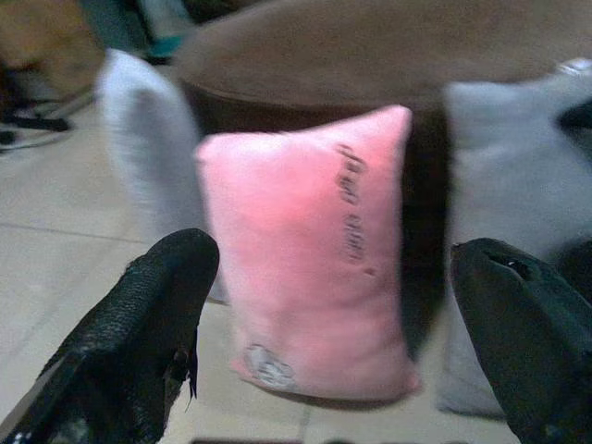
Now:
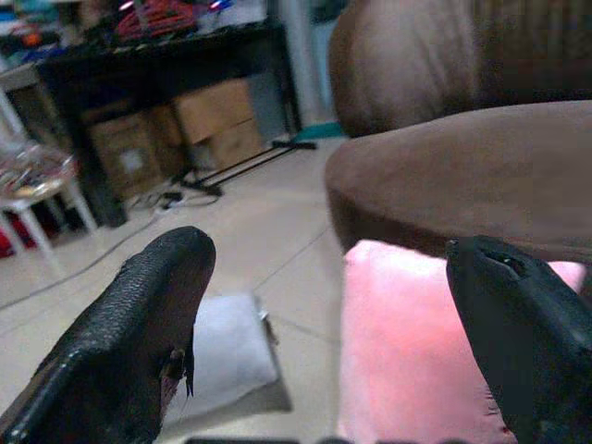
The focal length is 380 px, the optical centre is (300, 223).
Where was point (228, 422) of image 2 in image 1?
hidden
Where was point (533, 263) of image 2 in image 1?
on the gripper
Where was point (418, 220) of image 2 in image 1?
[266, 98]
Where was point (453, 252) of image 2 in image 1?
on the gripper
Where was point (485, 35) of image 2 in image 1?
out of view
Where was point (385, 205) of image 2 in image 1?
[231, 89]
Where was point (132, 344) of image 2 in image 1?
on the gripper
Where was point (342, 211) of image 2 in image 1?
[193, 108]
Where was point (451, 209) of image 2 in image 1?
[297, 79]
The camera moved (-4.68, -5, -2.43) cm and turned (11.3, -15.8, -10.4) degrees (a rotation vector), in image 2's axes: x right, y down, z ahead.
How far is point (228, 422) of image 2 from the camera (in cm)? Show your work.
In image 1: hidden, so can't triangulate
Depth by eye ≈ 70.6 cm
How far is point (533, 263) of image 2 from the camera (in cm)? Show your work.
In image 1: it moves with the camera, so can't triangulate
Depth by eye ≈ 7.5 cm
